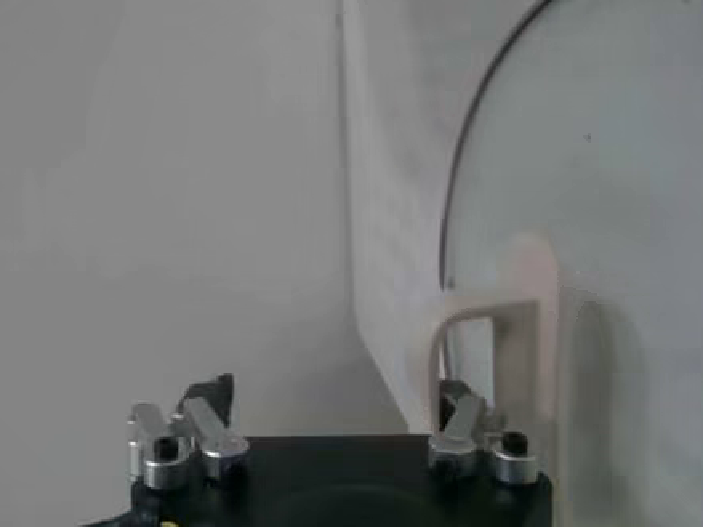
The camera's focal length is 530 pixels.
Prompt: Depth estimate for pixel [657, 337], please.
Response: approximately 17.7 centimeters

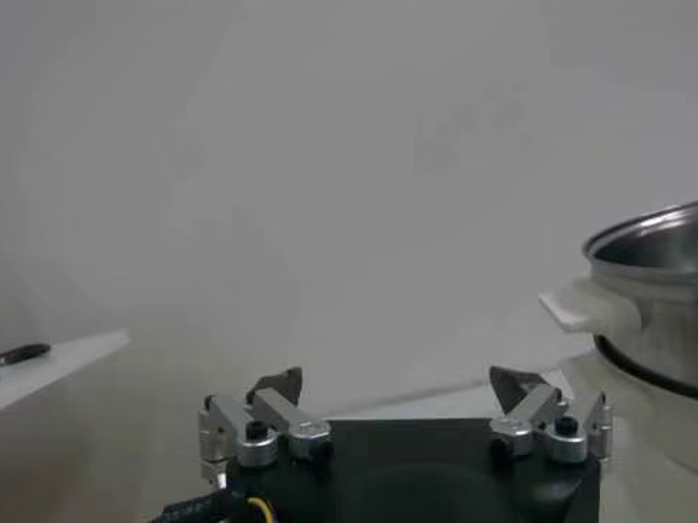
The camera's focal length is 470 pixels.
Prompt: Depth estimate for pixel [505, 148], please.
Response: approximately 61.2 centimeters

